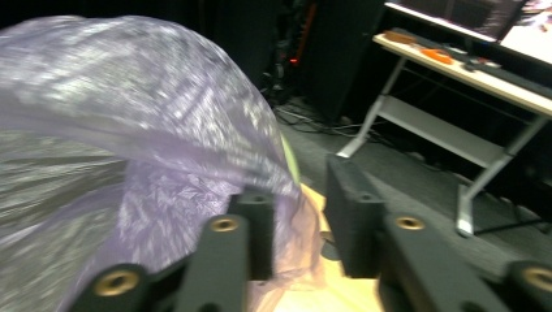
<question>Where along the depth axis is pixel <238, 40>, counting from the camera? No need to be exact. Reply in plain English.</question>
<answer>Pixel <238, 40> appears at a camera distance of 1.5 meters.</answer>
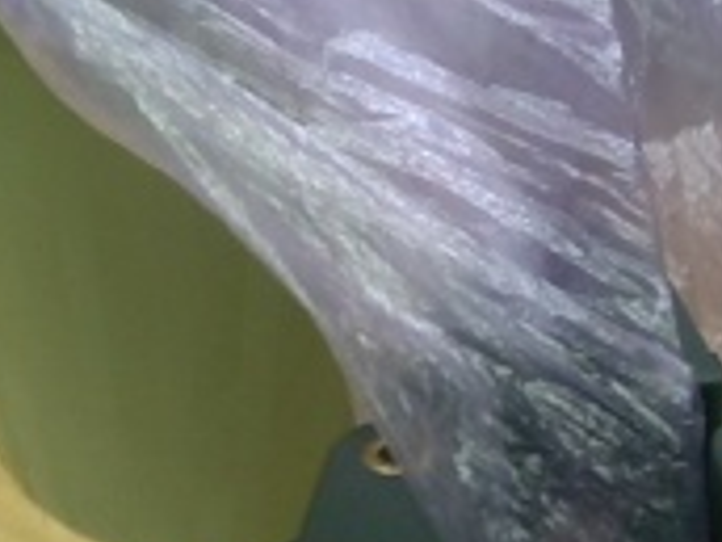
<question>Where along the depth axis is the bin wall seen at <98, 317>, counting from the camera? No need to be exact. Reply in plain English.</question>
<answer>The bin wall seen at <98, 317> appears at a camera distance of 0.2 meters.</answer>
